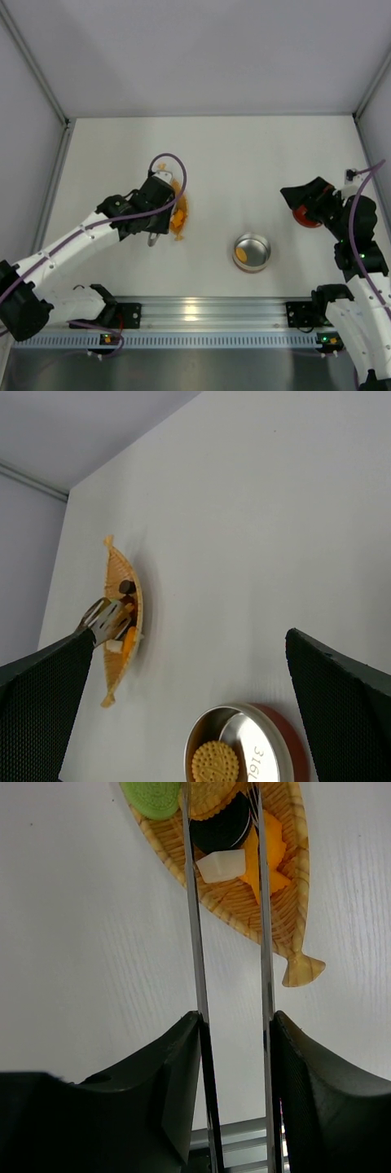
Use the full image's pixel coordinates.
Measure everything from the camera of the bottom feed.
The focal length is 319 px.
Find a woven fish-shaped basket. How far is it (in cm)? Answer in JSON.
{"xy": [283, 912], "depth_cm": 22.8}
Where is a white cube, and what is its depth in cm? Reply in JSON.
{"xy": [220, 866], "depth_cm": 21.2}
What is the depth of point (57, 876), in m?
0.249
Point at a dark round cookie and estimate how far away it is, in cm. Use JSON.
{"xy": [222, 831], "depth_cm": 21.1}
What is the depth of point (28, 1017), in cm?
28.3
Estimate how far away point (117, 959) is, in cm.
26.9
